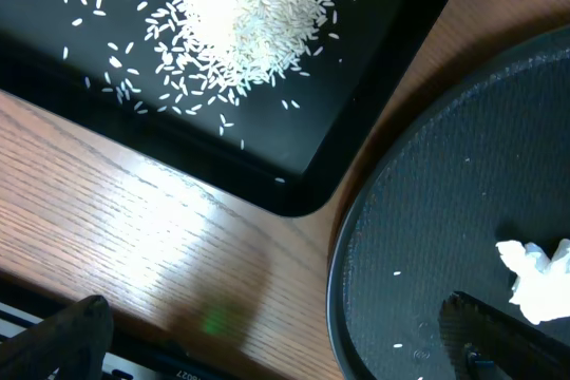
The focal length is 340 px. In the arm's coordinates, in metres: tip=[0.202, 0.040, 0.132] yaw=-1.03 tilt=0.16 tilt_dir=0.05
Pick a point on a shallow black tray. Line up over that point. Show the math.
Shallow black tray: pixel (3, 38)
Going straight down, the gripper lands at: (259, 179)
Offset right in the picture ≈ -0.147 m
Offset up in the picture ≈ 0.082 m
Picture right, in the arm's axes = (cos(yaw), sin(yaw)) = (cos(-1.03), sin(-1.03)) = (0.515, -0.857)
Picture up, in the arm's axes = (-sin(yaw), cos(yaw)) = (0.857, 0.515)
Move = offset right × picture right + offset up × picture up = -0.147 × (0.515, -0.857) + 0.082 × (0.857, 0.515) = (-0.005, 0.168) m
New position = tip + move = (0.202, 0.040) + (-0.005, 0.168) = (0.197, 0.208) m
Length of the move = √((-0.005)² + 0.168²) = 0.168 m
Lined up before the move (within 0.02 m)? 0.168 ≥ 0.02, so no
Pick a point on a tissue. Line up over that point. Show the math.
Tissue: pixel (554, 286)
Going straight down, the gripper lands at: (259, 179)
Offset right in the picture ≈ 0.214 m
Offset up in the picture ≈ -0.078 m
Picture right, in the arm's axes = (cos(yaw), sin(yaw)) = (cos(-1.03), sin(-1.03)) = (0.515, -0.857)
Picture up, in the arm's axes = (-sin(yaw), cos(yaw)) = (0.857, 0.515)
Move = offset right × picture right + offset up × picture up = 0.214 × (0.515, -0.857) + (-0.078) × (0.857, 0.515) = (0.043, -0.224) m
New position = tip + move = (0.202, 0.040) + (0.043, -0.224) = (0.245, -0.184) m
Length of the move = √(0.043² + (-0.224)²) = 0.228 m
Lined up before the move (within 0.02 m)? 0.228 ≥ 0.02, so no
